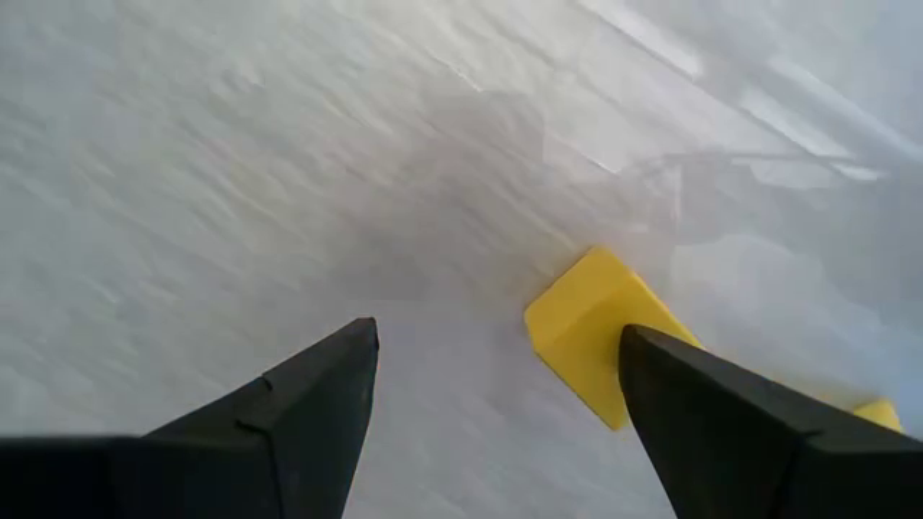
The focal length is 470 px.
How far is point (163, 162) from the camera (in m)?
0.132
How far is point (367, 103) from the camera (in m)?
0.126
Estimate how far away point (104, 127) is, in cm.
13.0
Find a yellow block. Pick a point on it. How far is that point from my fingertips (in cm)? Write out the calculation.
Where the fingertips would meet: pixel (505, 341), depth ≈ 10.9 cm
Yellow block: pixel (599, 343), depth ≈ 10.8 cm
Forward = object depth − fingertip depth = 10.8 − 10.9 = -0.1 cm
Right of the fingertips ≈ 2.2 cm
Down from the fingertips ≈ 0.0 cm
Total distance = √(forward² + right² + down²) = √((-0.1)² + 2.2² + 0.0²) = 2.2 cm
